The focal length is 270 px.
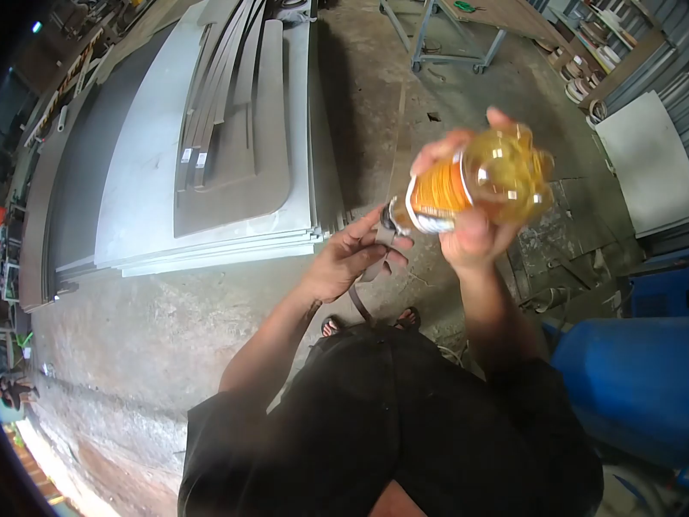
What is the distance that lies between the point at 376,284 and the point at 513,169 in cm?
136.6

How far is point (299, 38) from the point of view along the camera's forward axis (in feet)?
3.424

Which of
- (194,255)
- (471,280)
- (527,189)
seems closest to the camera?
(527,189)

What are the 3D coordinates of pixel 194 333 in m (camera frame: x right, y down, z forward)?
(-0.983, 0.485, 1.471)

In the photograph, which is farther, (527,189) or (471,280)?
(471,280)

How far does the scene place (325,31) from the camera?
170.6cm

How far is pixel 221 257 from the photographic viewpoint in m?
0.920

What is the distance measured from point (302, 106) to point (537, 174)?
105.2cm

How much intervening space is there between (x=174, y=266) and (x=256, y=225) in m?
0.464

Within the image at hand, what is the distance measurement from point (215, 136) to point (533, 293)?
1892 millimetres

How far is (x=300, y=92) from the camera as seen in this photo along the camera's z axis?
3.123 feet

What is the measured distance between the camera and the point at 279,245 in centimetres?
90.0

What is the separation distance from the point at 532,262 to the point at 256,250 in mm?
1585

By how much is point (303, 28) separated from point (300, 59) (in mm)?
398

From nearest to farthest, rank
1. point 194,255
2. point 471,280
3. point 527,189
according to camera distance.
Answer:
1. point 527,189
2. point 471,280
3. point 194,255

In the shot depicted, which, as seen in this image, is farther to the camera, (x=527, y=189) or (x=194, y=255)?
(x=194, y=255)

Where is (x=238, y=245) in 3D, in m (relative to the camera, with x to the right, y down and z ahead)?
(-0.380, -0.045, 0.891)

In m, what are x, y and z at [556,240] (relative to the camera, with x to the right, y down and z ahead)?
(1.469, -0.122, 1.405)

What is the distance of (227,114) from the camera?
34.64 inches

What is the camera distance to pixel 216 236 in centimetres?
88.3

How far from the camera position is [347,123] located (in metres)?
1.587

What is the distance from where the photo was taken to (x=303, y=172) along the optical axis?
89.7cm
